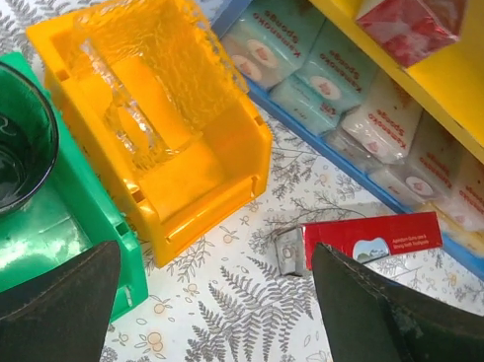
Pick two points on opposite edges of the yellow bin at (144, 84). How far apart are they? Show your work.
Real size ~ 17.5 cm
Edges: (96, 6), (224, 216)
Size in pixels = sqrt((224 - 96)**2 + (216 - 6)**2) = 246 px
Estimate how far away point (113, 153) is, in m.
0.246
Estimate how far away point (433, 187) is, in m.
0.397
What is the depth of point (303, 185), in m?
0.407
